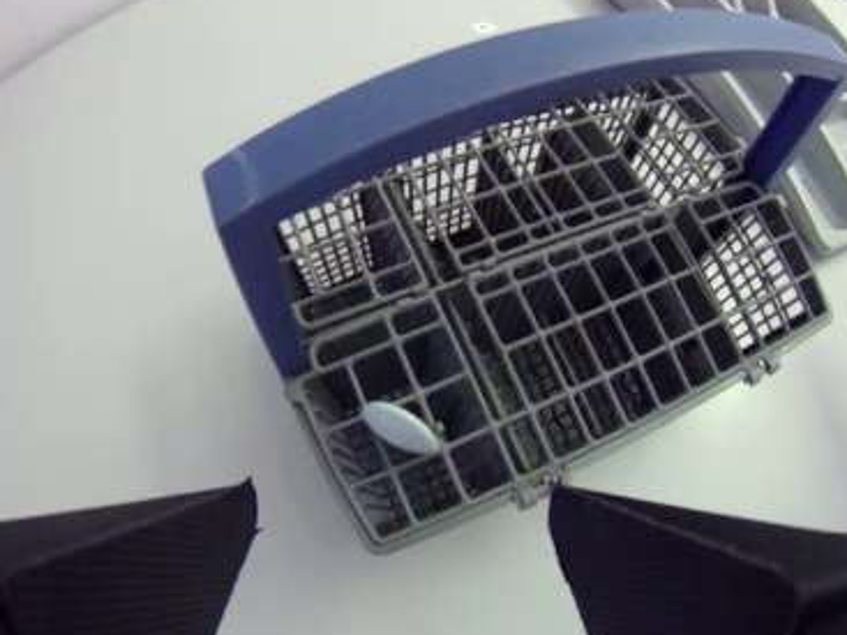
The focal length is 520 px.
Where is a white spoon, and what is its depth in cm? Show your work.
Position in the image: (405, 419)
Edge pixels: (362, 407), (442, 447)
Size in the image = sqrt((442 - 362)^2 + (447 - 407)^2) = 89 px
Real size ≈ 2.6 cm
Distance = focal length * real size / size in the image = 520 * 2.6 / 89 = 15.2 cm
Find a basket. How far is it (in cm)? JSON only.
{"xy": [610, 310], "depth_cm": 17.1}
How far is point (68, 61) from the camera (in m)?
0.404
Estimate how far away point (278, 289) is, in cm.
11.6
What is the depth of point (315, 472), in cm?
27.9
